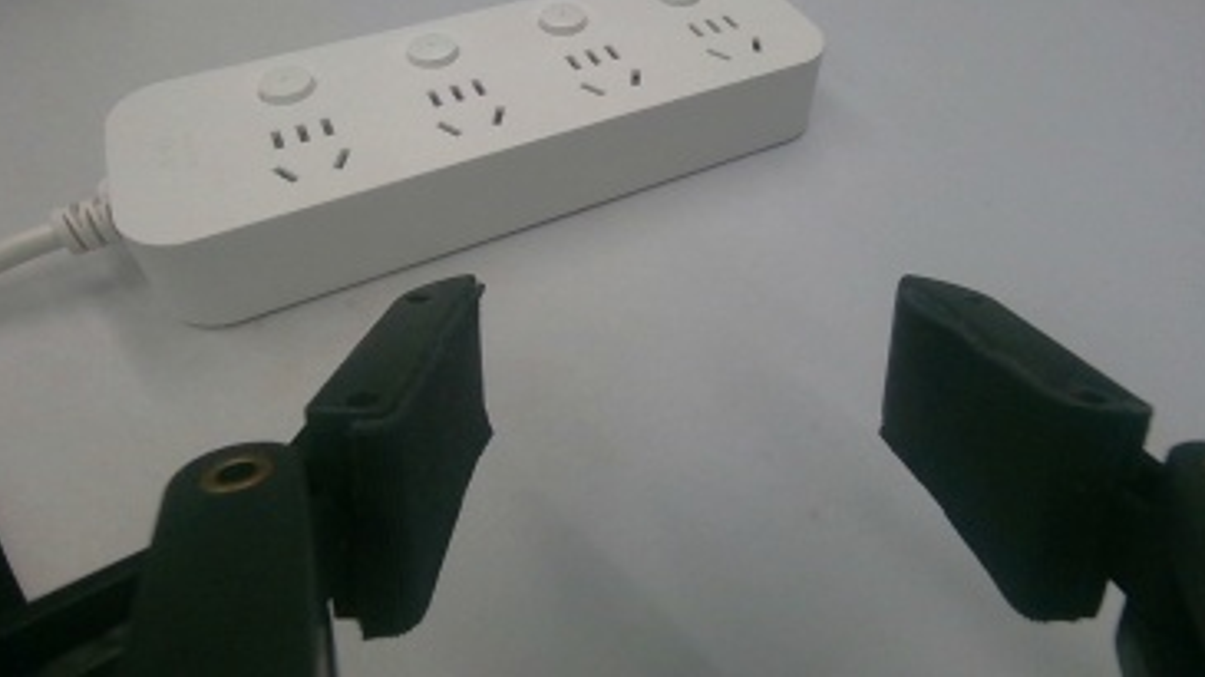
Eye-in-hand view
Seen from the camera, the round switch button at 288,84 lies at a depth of 19.8 centimeters.
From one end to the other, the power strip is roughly 19.8 centimeters.
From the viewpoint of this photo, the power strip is 17.9 centimeters away.
